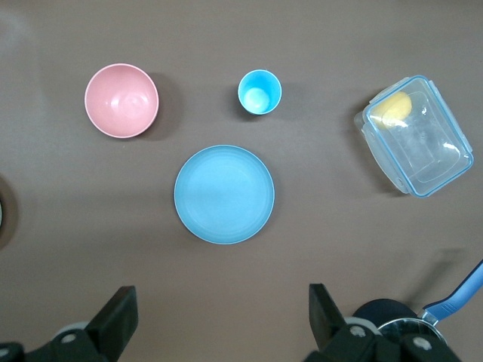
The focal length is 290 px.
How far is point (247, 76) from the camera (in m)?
0.542
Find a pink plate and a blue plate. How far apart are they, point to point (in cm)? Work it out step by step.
Pink plate: at (121, 101), depth ≈ 57.7 cm
Blue plate: at (223, 188), depth ≈ 60.1 cm
Difference across the image ≈ 26.5 cm
Depth difference = 60.1 − 57.7 = 2.4 cm
Distance = √(difference across the image² + depth difference²) = √(26.5² + 2.4²) = 26.6 cm
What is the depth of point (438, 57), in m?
0.587
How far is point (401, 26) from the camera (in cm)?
58.2
